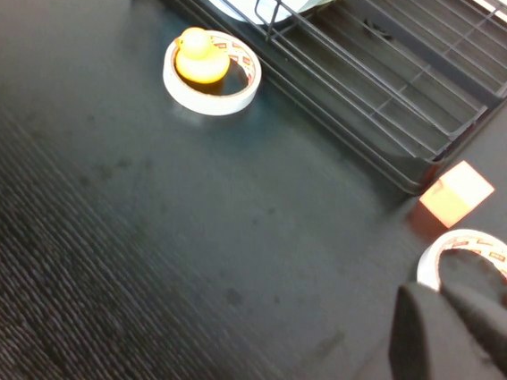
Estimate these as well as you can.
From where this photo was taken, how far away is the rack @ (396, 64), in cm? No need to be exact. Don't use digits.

Fifty-eight centimetres

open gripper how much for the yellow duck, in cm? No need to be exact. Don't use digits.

Six centimetres

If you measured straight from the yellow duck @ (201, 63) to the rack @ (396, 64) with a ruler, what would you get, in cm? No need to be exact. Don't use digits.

Twenty-one centimetres

